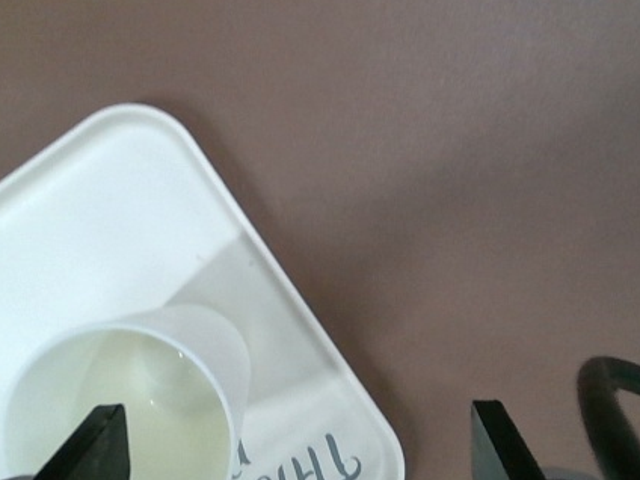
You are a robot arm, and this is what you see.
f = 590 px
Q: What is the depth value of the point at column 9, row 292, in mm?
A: 276
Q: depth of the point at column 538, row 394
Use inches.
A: 10.5
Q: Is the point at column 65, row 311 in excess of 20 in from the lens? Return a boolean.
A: False
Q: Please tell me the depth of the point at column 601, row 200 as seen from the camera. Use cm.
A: 25.6
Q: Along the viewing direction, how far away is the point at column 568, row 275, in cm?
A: 26.0
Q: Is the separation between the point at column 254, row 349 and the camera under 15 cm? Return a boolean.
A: False
